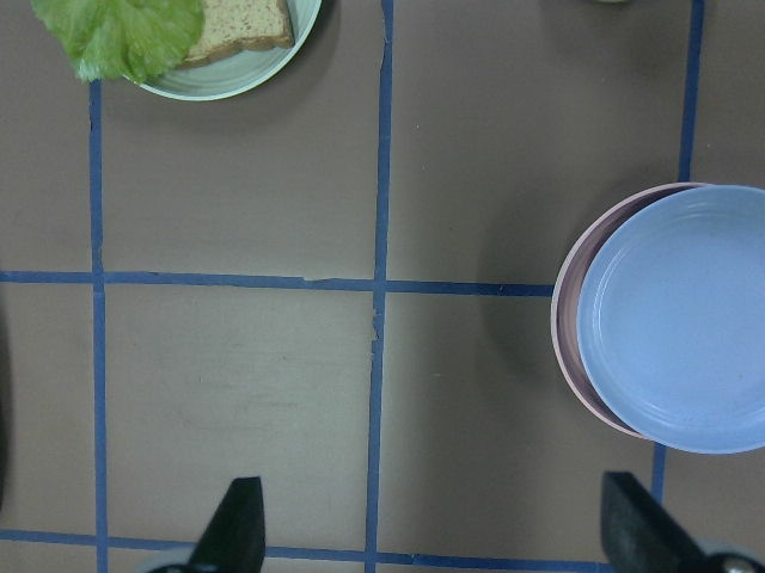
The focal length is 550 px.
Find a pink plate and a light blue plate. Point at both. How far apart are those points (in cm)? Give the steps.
Pink plate: pixel (575, 267), depth ≈ 44.4 cm
Light blue plate: pixel (671, 319), depth ≈ 44.6 cm
Offset across the image ≈ 8.8 cm
Depth offset = 44.6 - 44.4 = 0.2 cm
Straight-line distance = sqrt(offset across the image^2 + depth offset^2) = sqrt(8.8^2 + 0.2^2) = 8.8 cm
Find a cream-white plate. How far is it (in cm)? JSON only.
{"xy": [219, 80], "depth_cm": 44.7}
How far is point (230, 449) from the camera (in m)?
0.485
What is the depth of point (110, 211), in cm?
47.2
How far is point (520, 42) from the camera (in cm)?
44.4
